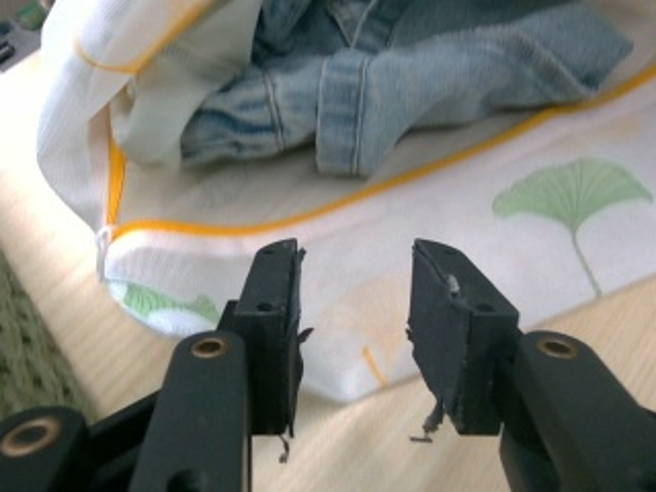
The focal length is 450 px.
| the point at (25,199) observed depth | 25 centimetres |
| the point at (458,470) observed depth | 14 centimetres |
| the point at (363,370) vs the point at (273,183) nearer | The point at (363,370) |
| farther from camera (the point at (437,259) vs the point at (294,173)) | The point at (294,173) |
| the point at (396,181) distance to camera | 21 centimetres |
